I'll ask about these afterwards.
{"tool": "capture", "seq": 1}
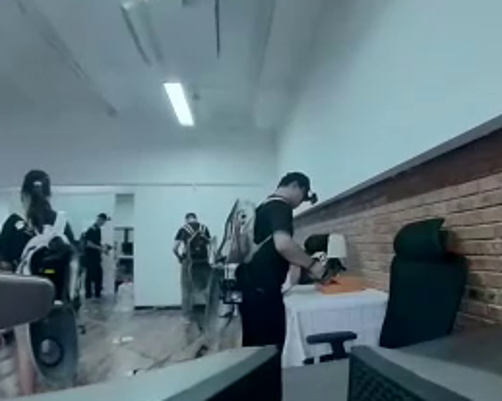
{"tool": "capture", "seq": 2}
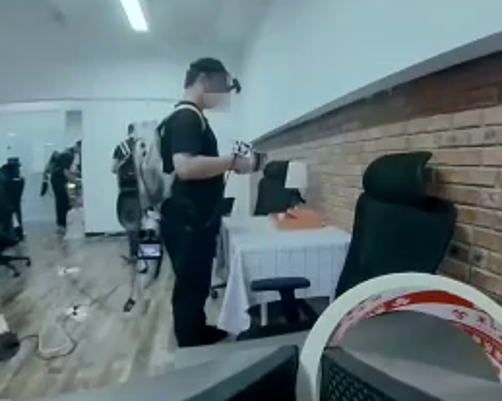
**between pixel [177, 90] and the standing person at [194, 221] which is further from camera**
pixel [177, 90]

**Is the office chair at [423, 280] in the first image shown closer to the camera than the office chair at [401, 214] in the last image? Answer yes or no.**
No.

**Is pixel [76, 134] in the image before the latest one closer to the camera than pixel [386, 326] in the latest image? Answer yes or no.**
No.

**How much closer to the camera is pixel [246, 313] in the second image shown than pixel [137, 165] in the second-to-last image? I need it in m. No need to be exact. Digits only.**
3.6

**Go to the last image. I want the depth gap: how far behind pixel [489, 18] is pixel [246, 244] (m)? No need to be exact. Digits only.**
0.8

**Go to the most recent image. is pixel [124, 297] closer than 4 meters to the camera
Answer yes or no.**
Yes.

